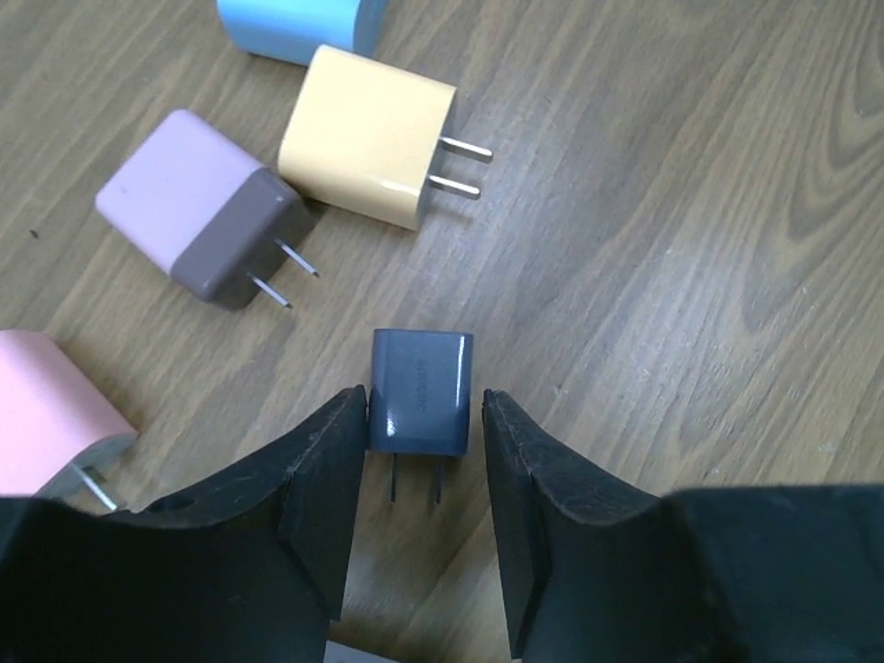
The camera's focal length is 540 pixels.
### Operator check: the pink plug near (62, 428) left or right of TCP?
Easy: left.

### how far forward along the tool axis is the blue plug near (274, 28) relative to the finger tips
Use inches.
The blue plug near (274, 28): 3.6 inches.

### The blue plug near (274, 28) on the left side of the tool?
Yes.

